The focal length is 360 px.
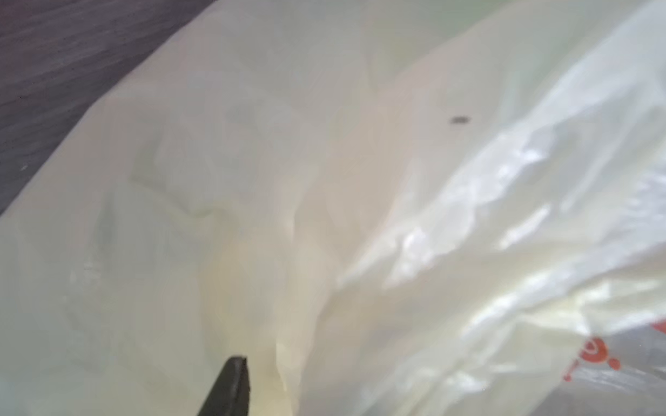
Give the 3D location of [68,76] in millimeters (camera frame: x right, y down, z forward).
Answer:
(-121, -56, 146)

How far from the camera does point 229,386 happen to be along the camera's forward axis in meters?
0.082

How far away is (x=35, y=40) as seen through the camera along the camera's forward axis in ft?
0.459

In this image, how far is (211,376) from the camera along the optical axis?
0.170 metres

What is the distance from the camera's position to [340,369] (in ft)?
0.561

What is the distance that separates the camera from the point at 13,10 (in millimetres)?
136

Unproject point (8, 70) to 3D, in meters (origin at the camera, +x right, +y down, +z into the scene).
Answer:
(-0.144, -0.057, 0.138)

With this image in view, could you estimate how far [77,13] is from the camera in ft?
0.472

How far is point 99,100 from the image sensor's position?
150 mm

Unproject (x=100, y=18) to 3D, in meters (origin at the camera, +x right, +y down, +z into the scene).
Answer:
(-0.107, -0.082, 0.147)

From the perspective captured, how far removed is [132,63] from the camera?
15.3 cm

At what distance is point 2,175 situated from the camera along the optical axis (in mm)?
142
